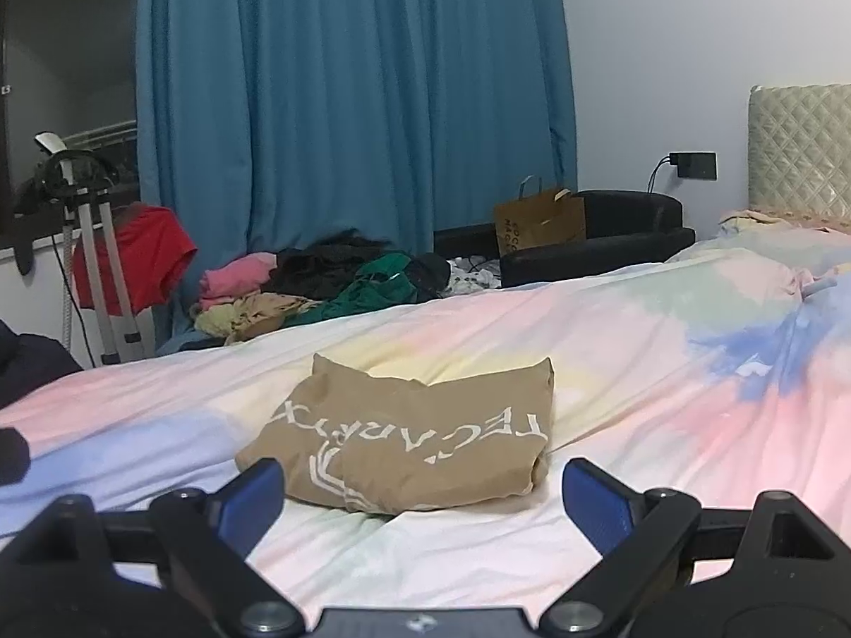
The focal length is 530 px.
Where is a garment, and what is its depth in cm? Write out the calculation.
Pixel: (353, 440)
Opposite edges: (259, 433), (547, 437)
Size in pixels = √((547 - 259)² + (437 - 433)²) = 288 px
Physical size ≈ 24.0 cm
Distance = focal length × physical size / size in pixels = 530 × 24.0 / 288 = 44.2 cm
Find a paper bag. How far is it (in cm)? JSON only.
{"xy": [550, 217], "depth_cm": 176.1}
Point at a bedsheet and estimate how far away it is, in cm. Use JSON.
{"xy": [722, 376], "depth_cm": 50.6}
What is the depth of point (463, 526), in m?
0.37
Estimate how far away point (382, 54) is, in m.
1.64
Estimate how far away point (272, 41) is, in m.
1.51
